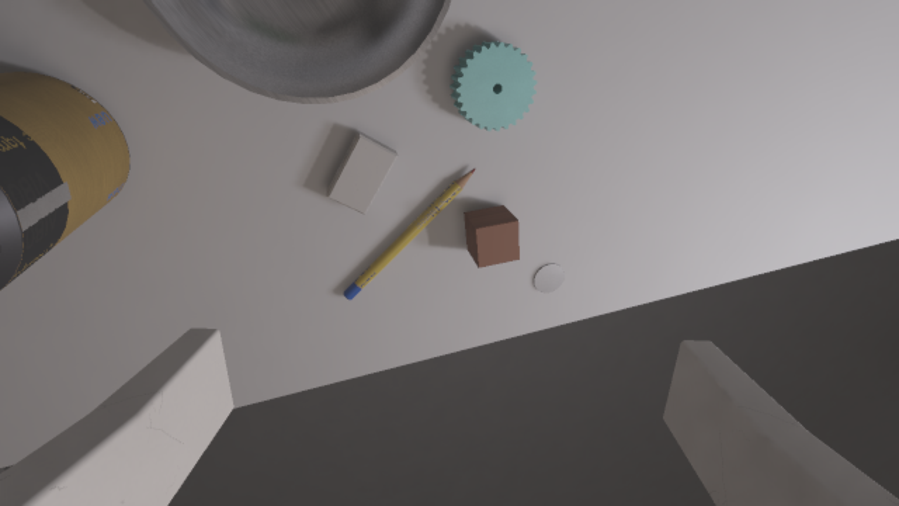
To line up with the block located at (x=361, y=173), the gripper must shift left.
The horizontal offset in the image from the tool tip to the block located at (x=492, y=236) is 2.5 centimetres to the right.
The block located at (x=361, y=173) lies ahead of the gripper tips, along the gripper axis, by 18.6 centimetres.
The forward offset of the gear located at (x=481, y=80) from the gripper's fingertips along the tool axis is 19.4 centimetres.
